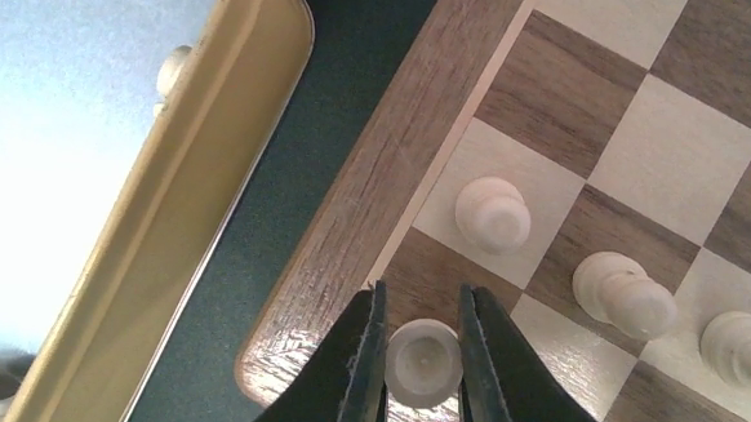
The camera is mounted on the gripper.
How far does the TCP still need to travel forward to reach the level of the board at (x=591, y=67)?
4.4 cm

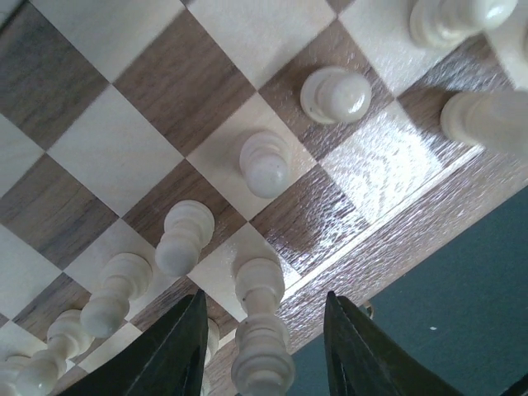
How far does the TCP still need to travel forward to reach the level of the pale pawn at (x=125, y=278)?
1.0 cm

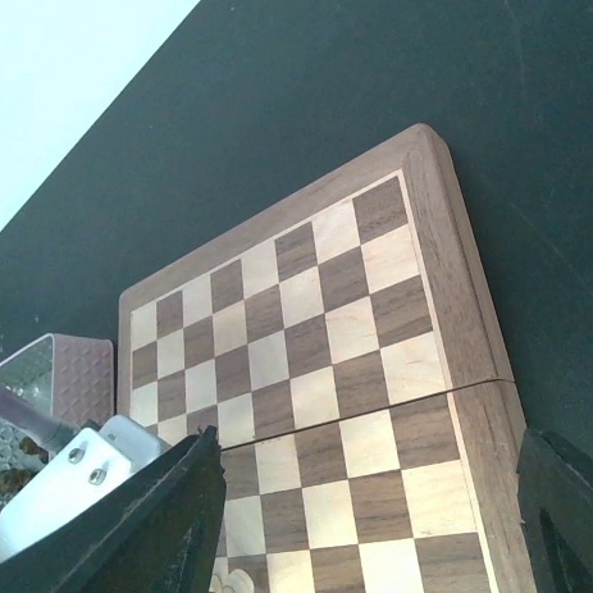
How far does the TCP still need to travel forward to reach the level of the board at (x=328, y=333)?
16.3 cm

